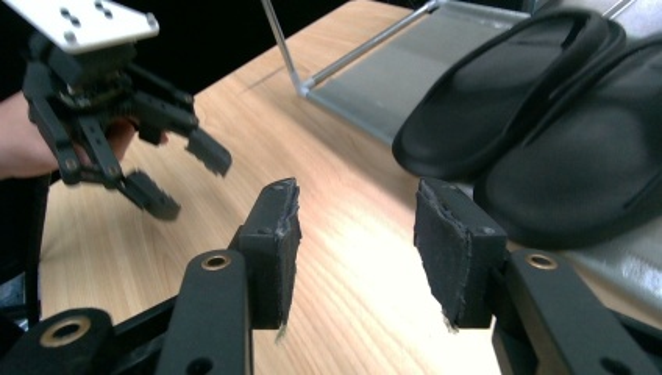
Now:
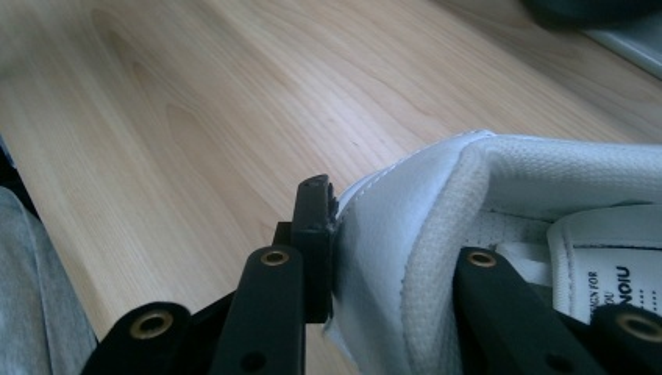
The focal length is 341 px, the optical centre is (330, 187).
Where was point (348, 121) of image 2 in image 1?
[335, 320]
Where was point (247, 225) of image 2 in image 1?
out of view
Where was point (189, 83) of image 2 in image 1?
hidden
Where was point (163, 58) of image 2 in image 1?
[186, 247]
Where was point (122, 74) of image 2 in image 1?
[151, 259]
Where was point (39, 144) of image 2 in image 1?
hidden
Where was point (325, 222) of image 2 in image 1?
on the gripper
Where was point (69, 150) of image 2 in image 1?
hidden
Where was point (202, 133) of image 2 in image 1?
hidden
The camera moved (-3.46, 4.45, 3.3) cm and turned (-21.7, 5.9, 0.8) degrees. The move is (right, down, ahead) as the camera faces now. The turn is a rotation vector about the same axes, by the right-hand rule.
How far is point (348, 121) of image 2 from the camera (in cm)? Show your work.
Same point in image 1: (335, 320)
Lens distortion: small
With the camera's turn undone = (335, 320) rotated by (21.7, -5.9, -0.8) degrees = (301, 185)
Shift in y = 185 - 121 = 64 px
Pixels from centre = 185 - 187 = -2 px
Depth = (focal length * move down - pixels from centre * move ahead) / shift = (341 * 4.45 - (-2) * 3.3) / 64 = (1517.45 - (-6.6)) / 64 = 1524.05 / 64 = 23.8 cm
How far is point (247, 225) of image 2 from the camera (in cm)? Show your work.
Same point in image 1: out of view, so can't triangulate
Depth: about 22.1 cm
